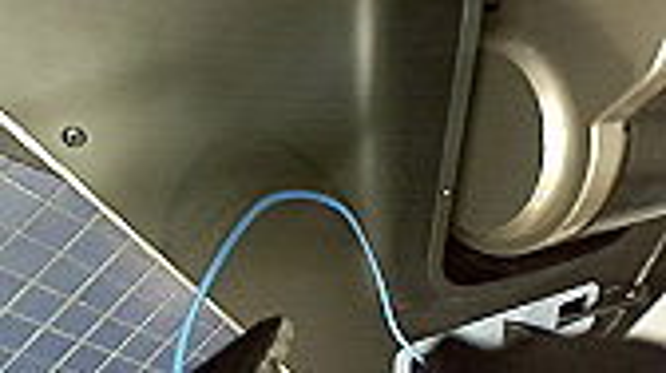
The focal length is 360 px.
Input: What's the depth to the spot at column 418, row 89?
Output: Approx. 18.4 cm.
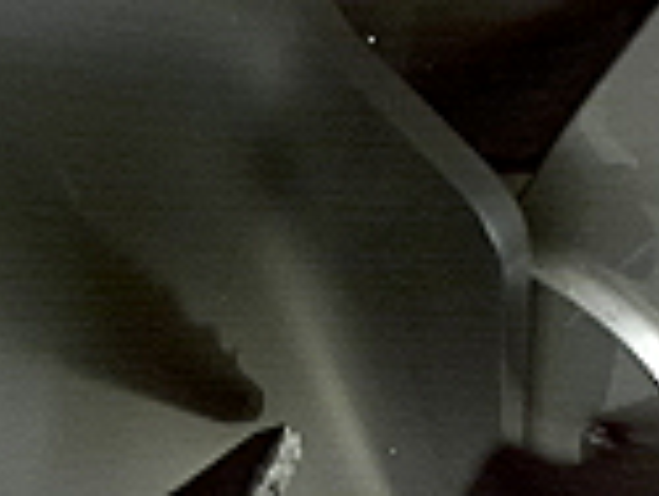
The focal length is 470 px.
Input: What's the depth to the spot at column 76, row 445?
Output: Approx. 10.5 cm.
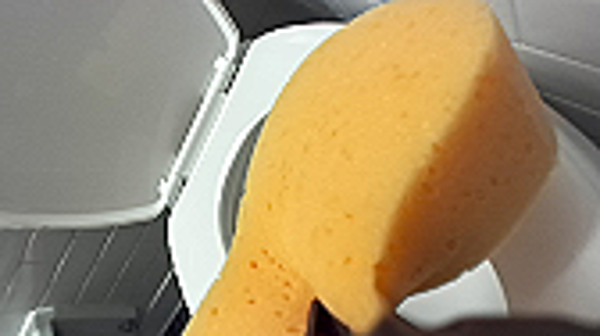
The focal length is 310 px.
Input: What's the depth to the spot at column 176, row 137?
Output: Approx. 43.3 cm.
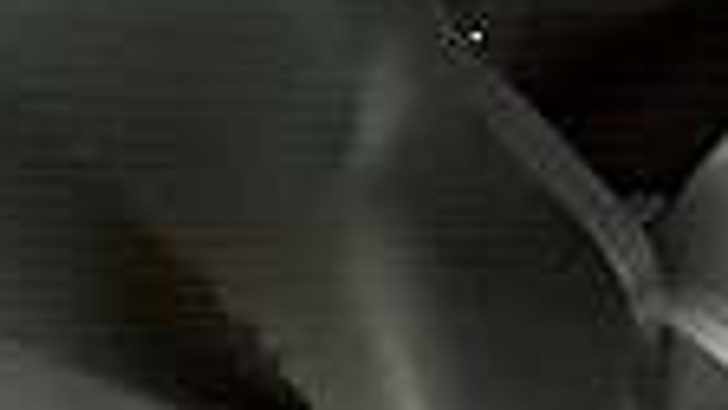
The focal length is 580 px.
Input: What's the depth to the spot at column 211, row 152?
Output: Approx. 10.7 cm.
